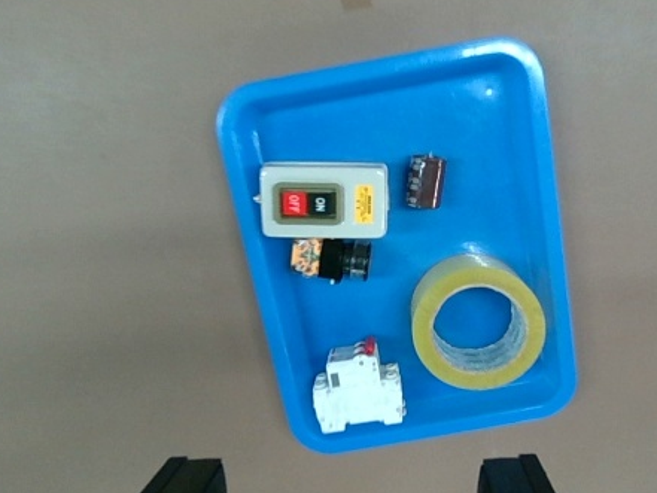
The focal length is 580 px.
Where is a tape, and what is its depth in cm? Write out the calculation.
Position in the image: (492, 367)
Edge pixels: (425, 274), (524, 373)
Size in the image = √((524 − 425)² + (373 − 274)²) = 140 px
Physical size ≈ 12.0 cm
Depth = focal length × physical size ÷ size in the image = 580 × 12.0 ÷ 140 = 49.7 cm
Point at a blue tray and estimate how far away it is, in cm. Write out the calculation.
Position in the image: (465, 103)
Edge pixels: (372, 61), (440, 433)
Size in the image = √((440 − 372)² + (433 − 61)²) = 378 px
Physical size ≈ 32.8 cm
Depth = focal length × physical size ÷ size in the image = 580 × 32.8 ÷ 378 = 50.3 cm
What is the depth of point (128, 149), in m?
0.49
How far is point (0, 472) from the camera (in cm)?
56.7
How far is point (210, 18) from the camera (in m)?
0.46
